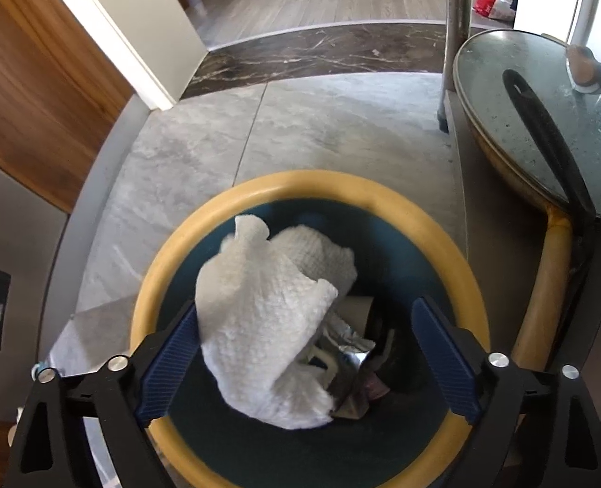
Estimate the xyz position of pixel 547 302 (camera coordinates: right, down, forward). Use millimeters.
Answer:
(193, 50, 161)

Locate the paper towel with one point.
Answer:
[272,328]

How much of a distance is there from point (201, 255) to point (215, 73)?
0.782 m

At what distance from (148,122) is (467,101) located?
2.903 feet

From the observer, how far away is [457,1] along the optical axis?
228 millimetres

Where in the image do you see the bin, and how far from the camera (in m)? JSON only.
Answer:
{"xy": [309, 186], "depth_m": 0.204}

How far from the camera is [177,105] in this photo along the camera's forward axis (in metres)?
0.754

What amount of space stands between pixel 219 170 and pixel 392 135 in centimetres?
36.5

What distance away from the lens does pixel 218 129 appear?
0.644 m

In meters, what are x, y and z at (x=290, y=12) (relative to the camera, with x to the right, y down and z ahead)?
(-0.044, -0.860, 0.818)

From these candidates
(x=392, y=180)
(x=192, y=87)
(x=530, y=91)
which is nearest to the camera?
(x=530, y=91)

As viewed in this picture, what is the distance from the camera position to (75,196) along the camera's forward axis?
1.896 feet

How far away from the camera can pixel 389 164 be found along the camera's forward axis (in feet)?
1.589

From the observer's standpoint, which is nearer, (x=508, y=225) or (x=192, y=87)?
(x=508, y=225)

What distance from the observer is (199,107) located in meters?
0.711

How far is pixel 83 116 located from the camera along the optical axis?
0.549 meters

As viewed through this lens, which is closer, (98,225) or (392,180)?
(392,180)

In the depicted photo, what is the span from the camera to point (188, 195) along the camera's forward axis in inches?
23.36

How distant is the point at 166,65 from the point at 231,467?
0.943 meters
